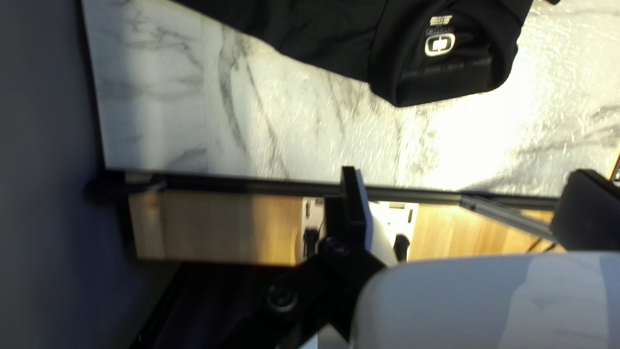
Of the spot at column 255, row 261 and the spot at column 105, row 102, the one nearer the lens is the spot at column 105, row 102.
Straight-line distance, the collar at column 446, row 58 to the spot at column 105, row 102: 487 millimeters.
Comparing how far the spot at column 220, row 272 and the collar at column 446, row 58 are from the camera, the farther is the spot at column 220, row 272.
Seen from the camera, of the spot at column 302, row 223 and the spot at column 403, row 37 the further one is the spot at column 302, row 223.
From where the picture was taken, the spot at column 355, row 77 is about 485 millimeters away.
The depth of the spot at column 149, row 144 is 530 millimeters.
